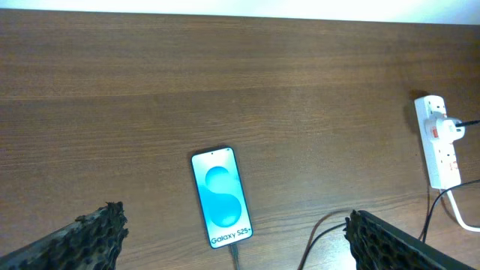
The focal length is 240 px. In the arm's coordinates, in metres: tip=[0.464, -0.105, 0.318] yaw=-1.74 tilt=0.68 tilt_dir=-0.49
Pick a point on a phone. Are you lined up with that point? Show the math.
Phone: pixel (214, 163)
Going straight down, the gripper lands at: (190, 190)
Gap right in the picture: about 0.036 m
Gap up in the picture: about 0.045 m
Picture right, in the arm's axes = (cos(yaw), sin(yaw)) = (cos(-1.74), sin(-1.74)) = (-0.168, -0.986)
Picture up, in the arm's axes = (-sin(yaw), cos(yaw)) = (0.986, -0.168)
Move = gap right * picture right + gap up * picture up = 0.036 * (-0.168, -0.986) + 0.045 * (0.986, -0.168) = (0.038, -0.043) m
Target = tip + move = (0.464, -0.105) + (0.038, -0.043) = (0.502, -0.148) m
Distance to move = sqrt(0.038^2 + (-0.043)^2) = 0.057 m
Lined up (within 0.02 m)? 0.057 >= 0.02, so no
